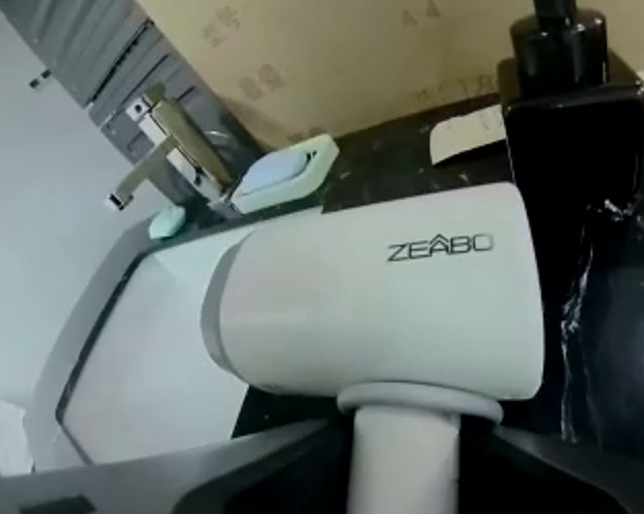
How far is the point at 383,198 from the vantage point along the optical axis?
24.0 centimetres

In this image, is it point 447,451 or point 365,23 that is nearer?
point 447,451

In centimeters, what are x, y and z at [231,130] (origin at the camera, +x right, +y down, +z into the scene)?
(-22.6, -30.2, 74.8)

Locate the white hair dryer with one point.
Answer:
(377, 305)

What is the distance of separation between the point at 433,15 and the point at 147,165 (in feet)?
1.113

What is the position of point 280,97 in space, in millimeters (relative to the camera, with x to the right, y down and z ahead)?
(-55, -188, 360)

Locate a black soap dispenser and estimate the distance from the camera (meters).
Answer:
(568, 66), 0.094 meters

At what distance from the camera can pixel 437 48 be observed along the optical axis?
0.827 feet

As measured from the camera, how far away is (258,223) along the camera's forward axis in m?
0.357

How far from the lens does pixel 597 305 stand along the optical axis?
97mm

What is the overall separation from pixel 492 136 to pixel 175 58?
2.339 feet

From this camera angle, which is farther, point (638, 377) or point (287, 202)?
point (287, 202)

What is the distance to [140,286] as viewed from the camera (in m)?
0.543

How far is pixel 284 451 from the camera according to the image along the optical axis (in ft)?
0.239

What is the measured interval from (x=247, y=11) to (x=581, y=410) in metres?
0.399

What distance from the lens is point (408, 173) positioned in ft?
0.796

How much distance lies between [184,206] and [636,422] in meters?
0.591

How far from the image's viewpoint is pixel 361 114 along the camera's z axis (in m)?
0.347
